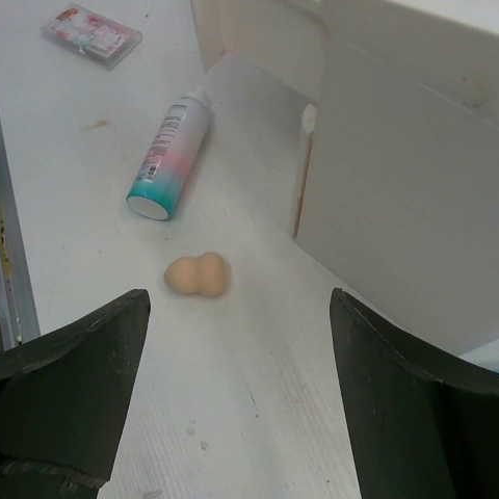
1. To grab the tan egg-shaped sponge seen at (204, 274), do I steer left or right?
Left
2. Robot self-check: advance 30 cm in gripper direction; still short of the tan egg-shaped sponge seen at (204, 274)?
No
